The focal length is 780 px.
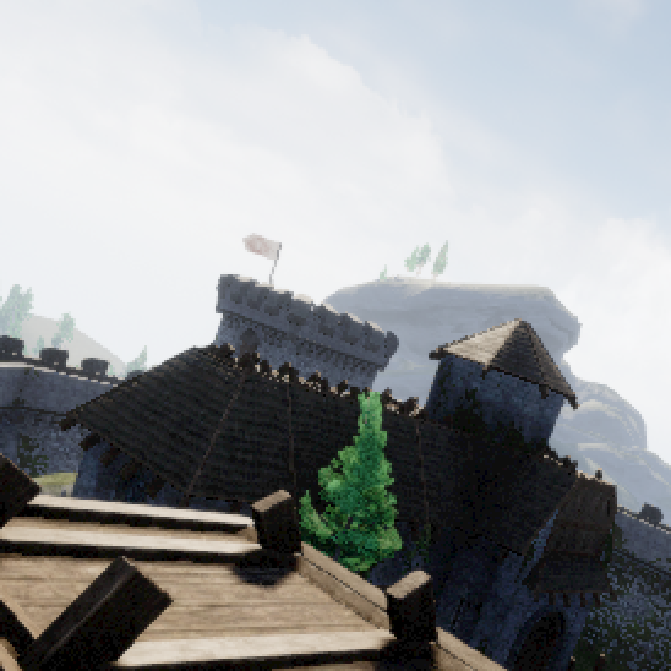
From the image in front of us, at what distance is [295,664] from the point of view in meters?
4.15

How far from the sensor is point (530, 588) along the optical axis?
25963 mm

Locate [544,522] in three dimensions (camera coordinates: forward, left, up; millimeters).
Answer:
(26473, -7487, -6705)

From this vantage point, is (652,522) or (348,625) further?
(652,522)

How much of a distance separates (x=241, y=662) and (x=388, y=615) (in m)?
1.25

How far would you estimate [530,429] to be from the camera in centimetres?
3036

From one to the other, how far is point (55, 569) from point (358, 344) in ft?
203

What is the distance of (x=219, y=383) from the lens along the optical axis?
23301 mm

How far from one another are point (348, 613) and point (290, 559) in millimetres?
850

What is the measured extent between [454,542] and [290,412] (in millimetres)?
9168

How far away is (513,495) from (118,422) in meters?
13.8

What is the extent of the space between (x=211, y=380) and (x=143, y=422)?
226 centimetres

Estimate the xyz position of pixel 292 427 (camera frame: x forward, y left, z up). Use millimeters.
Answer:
(23513, 1145, -2868)

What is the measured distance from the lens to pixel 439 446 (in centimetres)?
2830

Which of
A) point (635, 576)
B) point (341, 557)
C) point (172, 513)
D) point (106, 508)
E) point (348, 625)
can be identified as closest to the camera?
point (348, 625)

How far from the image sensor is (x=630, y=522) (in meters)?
52.0

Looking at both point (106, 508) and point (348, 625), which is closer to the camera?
point (348, 625)

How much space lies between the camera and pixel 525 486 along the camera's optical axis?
28.2 metres

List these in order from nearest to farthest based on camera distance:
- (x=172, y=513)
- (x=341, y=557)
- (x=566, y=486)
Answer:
(x=172, y=513), (x=341, y=557), (x=566, y=486)

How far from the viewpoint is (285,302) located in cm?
6362

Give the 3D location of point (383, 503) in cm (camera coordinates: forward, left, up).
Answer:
(2153, -139, -477)

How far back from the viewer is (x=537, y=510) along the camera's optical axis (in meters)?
27.1

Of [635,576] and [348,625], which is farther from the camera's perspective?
[635,576]
